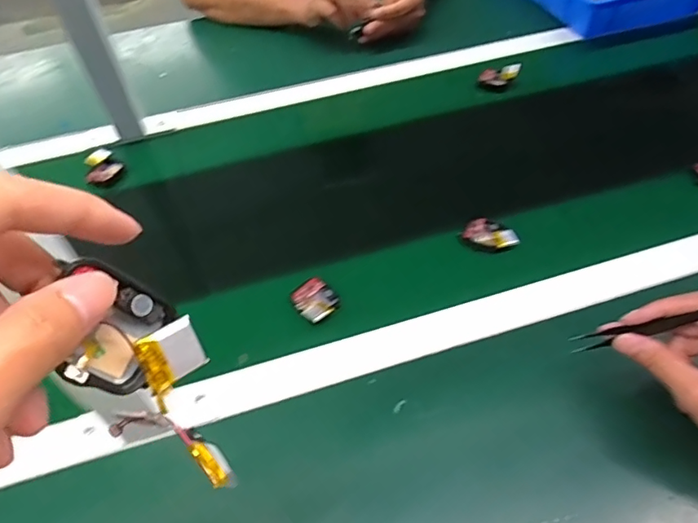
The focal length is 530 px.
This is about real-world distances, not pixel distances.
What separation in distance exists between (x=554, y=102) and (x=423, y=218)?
18.18 inches

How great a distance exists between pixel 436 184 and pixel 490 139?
202 mm

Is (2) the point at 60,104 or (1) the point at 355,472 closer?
(1) the point at 355,472

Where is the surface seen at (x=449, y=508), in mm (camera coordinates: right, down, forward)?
(116, 284, 602)

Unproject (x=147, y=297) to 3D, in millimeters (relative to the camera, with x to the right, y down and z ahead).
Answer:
(-73, 13, 192)

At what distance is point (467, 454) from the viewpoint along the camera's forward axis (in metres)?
0.582

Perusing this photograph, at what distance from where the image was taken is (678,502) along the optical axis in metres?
0.479

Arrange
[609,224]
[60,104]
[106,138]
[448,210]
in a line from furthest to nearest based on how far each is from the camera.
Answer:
1. [448,210]
2. [60,104]
3. [106,138]
4. [609,224]

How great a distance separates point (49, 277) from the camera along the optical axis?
0.180m

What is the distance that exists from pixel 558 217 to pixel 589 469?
25.7cm

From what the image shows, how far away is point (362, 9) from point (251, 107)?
0.736 ft

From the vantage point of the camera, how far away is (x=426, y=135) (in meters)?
1.065

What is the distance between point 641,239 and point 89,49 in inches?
25.67

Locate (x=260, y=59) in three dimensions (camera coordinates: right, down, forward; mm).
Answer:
(-163, -373, 972)

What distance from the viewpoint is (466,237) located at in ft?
1.838

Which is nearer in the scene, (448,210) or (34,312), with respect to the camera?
(34,312)

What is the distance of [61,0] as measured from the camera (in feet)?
1.909

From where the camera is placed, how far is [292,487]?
619 millimetres

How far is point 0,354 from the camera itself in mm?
135

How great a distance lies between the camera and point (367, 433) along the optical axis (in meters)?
0.606

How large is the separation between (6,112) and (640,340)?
2.969 ft

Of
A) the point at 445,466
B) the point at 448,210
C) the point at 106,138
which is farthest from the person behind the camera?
the point at 448,210

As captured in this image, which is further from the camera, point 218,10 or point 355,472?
point 218,10
